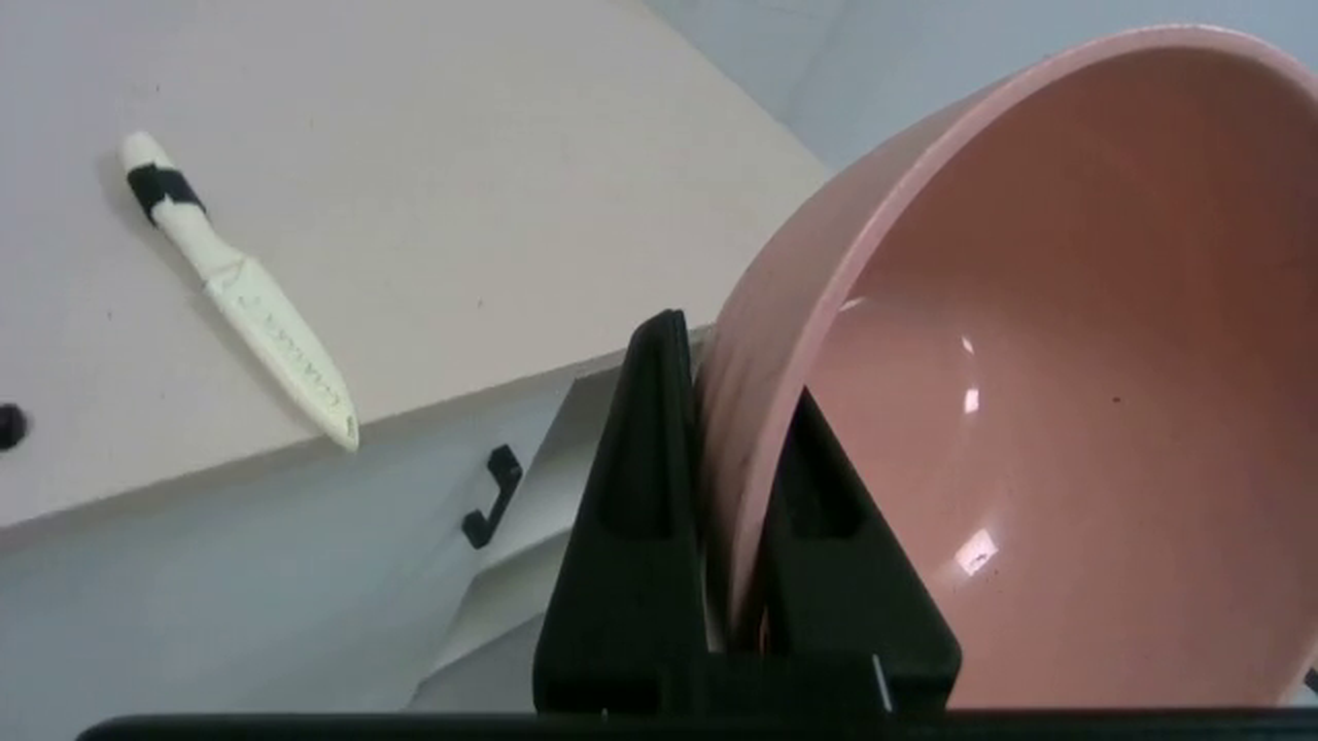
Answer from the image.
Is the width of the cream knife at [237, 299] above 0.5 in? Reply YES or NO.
YES
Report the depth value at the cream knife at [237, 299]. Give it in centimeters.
30.4
